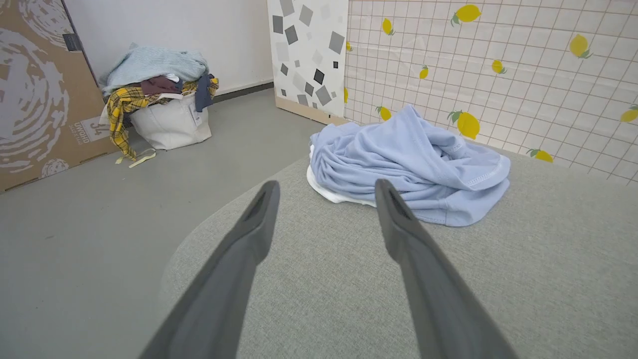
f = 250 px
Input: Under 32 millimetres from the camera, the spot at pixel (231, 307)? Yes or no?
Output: no
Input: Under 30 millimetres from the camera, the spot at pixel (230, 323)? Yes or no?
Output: no
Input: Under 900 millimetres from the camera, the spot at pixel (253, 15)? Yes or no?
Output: no
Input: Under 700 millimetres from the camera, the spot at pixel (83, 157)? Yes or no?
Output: no
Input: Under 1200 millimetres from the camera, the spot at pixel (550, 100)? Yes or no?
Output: yes
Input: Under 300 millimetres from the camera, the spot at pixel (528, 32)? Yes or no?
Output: no
